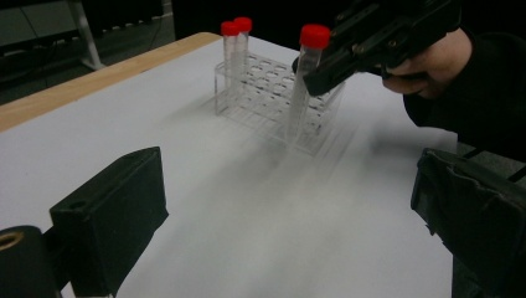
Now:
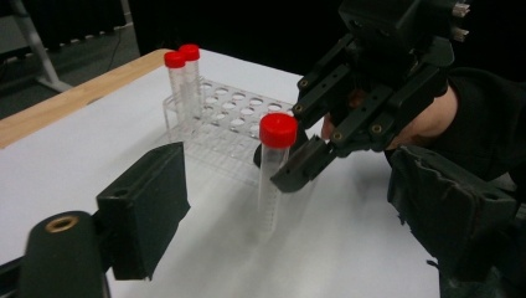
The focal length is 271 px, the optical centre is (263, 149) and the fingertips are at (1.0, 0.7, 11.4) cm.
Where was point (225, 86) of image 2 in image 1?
[268, 59]
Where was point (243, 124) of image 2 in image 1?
[284, 90]
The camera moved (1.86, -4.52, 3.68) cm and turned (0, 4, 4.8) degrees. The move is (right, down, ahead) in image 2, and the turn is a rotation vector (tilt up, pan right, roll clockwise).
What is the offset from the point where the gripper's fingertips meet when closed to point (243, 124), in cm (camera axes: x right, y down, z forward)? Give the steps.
Same point in image 1: (284, 90)
Lens distortion: small
Without the rotation = (284, 90) rotated by (0, -4, -4.8) degrees = (260, 89)
Parallax in y = 89 - 124 = -35 px
Pixels from centre = 89 - 149 = -60 px
Depth = (focal length * move down - pixels from centre * move ahead) / parallax = (271 * (-4.52) - (-60) * 3.68) / (-35) = (-1224.92 - (-220.8)) / (-35) = -1004.12 / (-35) = 28.7 cm
Right of the camera = (x - centre x) * depth / focal length = (243 - 263) * 28.7 / 271 = -2.1 cm
Down from the camera = (y - centre y) * depth / focal length = (124 - 149) * 28.7 / 271 = -2.6 cm
Offset = (right, down, depth) - fingertips = (-2.1, -2.6, 28.7) - (1.0, 0.7, 11.4) = (-3.1, -3.3, 17.3) cm
Between the fingers? no
